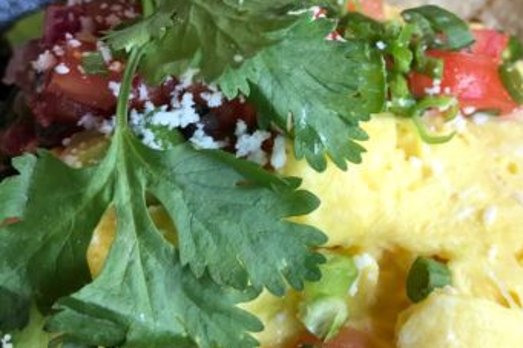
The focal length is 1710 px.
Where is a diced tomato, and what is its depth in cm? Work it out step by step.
Position in the image: (467, 82)
Edge pixels: (411, 72), (516, 103)
Span in pixels = sqrt((516 - 411)**2 + (103 - 72)**2) = 109 px
Physical span ~ 2.4 cm
Depth = focal length * physical span / span in pixels = 1710 * 2.4 / 109 = 37.7 cm
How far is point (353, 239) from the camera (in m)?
0.345
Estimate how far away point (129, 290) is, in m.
0.321
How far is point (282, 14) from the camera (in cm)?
33.4
